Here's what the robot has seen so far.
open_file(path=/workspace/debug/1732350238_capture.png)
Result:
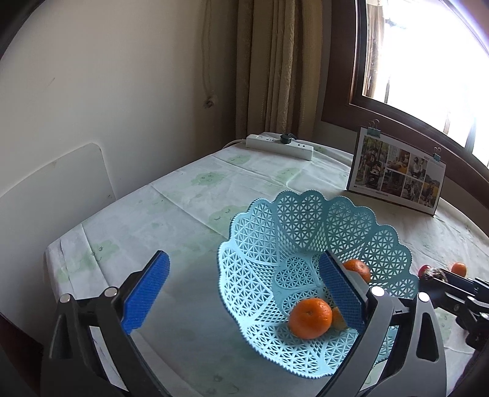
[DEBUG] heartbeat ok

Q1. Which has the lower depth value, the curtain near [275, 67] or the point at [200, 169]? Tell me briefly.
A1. The point at [200, 169].

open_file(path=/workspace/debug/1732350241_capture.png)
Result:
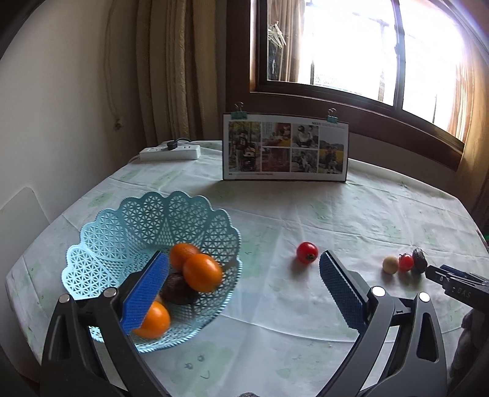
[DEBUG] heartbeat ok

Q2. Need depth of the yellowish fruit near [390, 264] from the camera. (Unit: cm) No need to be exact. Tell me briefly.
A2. I'd say 19 centimeters.

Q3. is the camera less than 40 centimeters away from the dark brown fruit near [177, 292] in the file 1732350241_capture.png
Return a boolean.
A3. true

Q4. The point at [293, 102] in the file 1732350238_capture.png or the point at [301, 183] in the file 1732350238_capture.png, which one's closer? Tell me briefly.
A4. It's the point at [301, 183] in the file 1732350238_capture.png.

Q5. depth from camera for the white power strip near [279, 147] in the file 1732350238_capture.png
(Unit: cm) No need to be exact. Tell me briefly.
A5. Maybe 48 centimeters.

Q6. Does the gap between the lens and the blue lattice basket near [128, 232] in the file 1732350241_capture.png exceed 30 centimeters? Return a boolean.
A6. false

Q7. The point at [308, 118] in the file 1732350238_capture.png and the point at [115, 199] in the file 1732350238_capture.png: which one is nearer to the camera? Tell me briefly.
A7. The point at [115, 199] in the file 1732350238_capture.png is closest.

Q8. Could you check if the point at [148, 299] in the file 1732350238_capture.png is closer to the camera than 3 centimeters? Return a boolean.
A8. false

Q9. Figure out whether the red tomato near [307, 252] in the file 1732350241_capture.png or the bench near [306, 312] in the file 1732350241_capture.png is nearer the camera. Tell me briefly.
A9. The bench is closer to the camera.

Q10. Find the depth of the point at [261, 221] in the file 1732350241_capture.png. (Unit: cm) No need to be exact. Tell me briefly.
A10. Roughly 29 centimeters.

